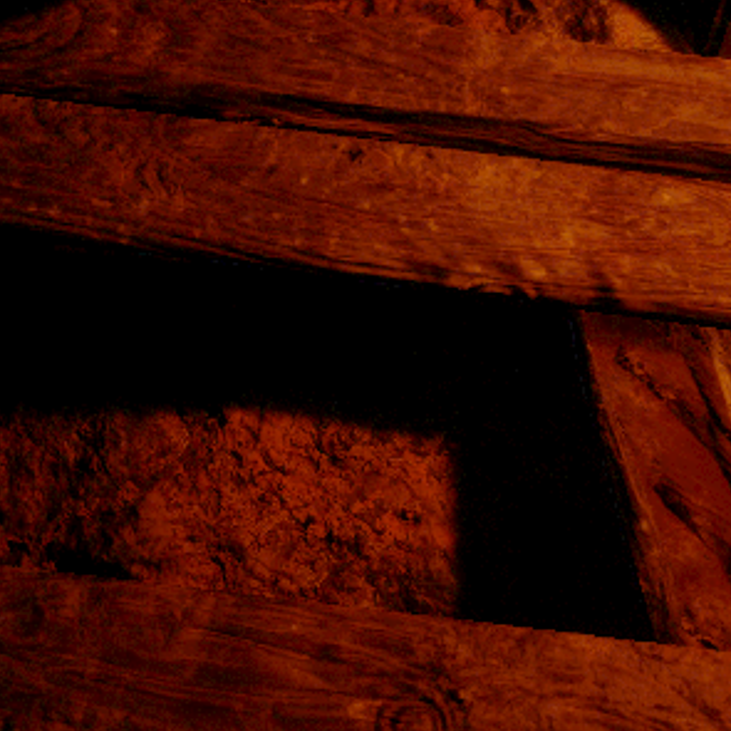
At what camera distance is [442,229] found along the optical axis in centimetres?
119

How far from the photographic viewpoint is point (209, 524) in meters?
1.30

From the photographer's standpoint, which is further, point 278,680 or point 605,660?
point 605,660

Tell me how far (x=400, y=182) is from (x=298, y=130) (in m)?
0.20

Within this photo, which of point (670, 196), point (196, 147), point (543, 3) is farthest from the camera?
point (543, 3)

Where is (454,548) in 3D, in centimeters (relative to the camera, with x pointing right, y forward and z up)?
(14, 136, -30)

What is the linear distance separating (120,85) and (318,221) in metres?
0.41

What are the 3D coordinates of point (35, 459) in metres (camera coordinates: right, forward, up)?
(-0.58, 1.35, -0.16)

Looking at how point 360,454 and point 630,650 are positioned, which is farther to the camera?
point 360,454

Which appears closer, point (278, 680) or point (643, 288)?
point (278, 680)

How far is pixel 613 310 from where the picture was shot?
122 cm

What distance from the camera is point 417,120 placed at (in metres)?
1.29

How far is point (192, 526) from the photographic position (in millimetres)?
1303

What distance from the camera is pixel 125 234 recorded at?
3.67 ft

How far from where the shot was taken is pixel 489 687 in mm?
950

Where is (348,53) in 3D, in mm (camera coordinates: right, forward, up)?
(-32, 1305, 524)

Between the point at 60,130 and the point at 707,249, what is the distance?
1.00 meters

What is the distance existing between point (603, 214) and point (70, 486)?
0.98m

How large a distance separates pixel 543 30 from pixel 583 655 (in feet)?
3.96

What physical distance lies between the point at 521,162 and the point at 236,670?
33.5 inches

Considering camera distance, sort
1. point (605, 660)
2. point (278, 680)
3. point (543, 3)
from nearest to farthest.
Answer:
point (278, 680) < point (605, 660) < point (543, 3)

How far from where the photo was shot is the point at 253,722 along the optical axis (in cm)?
89

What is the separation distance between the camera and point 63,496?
133cm
